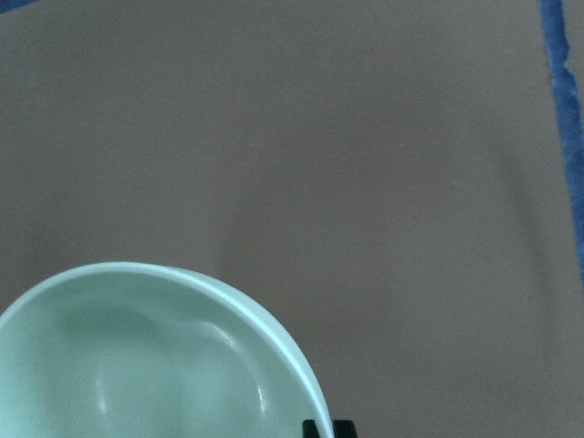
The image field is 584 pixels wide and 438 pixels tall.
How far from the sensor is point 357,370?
8.46 inches

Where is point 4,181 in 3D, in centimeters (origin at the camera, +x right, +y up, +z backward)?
(-16.6, 2.1, -24.2)

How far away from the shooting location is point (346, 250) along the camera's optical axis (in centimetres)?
21.0

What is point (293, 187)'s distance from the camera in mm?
211

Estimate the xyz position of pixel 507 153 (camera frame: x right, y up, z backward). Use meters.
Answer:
(0.097, 0.029, -0.191)

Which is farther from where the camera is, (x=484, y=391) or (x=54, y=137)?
(x=54, y=137)

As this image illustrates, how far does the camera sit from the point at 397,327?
0.209 meters

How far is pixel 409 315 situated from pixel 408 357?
0.021 meters

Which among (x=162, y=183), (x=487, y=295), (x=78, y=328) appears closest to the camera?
(x=78, y=328)

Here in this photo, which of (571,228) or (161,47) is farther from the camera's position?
(161,47)

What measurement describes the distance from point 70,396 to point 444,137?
0.202 m

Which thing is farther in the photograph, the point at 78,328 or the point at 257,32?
the point at 257,32

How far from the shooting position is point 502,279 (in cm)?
19.7

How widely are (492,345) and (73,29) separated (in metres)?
0.267

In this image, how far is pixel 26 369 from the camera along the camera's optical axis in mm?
175

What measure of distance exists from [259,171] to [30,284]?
153 millimetres

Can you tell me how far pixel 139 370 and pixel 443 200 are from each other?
0.518 ft

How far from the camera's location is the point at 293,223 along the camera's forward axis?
21.3 cm

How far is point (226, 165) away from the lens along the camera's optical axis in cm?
21.6

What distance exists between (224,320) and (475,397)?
0.128m

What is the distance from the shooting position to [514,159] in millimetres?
190

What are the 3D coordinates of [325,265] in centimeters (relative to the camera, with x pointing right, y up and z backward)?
(1.6, -2.4, -21.2)

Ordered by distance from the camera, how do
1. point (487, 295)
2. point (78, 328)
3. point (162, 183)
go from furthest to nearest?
point (162, 183) > point (487, 295) > point (78, 328)
